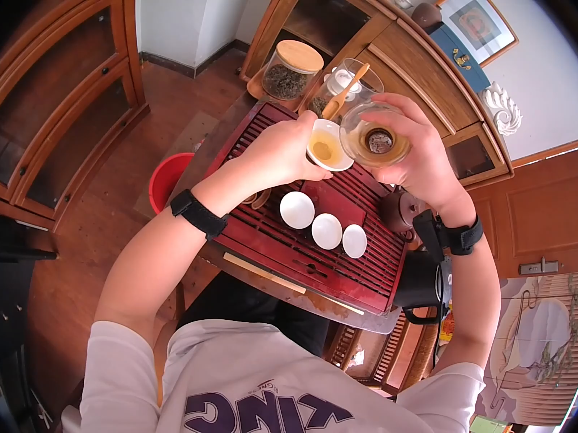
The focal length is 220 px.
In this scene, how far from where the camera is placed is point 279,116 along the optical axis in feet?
1.257

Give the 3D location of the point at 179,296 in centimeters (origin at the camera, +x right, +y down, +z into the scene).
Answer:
(-42.5, 30.5, 74.9)

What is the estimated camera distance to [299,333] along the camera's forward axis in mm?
471

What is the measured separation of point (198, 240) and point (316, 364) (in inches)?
11.96

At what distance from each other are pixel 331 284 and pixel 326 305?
7.4 centimetres

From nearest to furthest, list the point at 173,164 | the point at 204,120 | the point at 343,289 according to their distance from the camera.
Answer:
1. the point at 343,289
2. the point at 173,164
3. the point at 204,120

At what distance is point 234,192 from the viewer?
213mm

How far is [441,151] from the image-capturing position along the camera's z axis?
0.609 feet

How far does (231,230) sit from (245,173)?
0.395 feet

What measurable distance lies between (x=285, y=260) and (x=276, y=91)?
34.4 centimetres

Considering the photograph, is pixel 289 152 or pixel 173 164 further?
pixel 173 164

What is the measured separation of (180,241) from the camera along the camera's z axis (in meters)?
0.193

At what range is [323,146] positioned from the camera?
313 mm

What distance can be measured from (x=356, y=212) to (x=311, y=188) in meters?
0.102

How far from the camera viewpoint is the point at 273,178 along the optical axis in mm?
232

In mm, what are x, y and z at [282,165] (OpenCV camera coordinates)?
(-6, -55, 235)

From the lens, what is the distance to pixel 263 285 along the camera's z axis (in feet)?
1.200

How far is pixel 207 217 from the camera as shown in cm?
20.6

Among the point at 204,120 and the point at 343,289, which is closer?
the point at 343,289

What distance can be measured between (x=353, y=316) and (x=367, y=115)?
386 mm

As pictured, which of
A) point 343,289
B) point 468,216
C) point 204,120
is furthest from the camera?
point 204,120

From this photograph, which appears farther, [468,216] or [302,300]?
[302,300]

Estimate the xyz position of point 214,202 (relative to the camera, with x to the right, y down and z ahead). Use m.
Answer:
(-0.072, -0.014, 0.207)
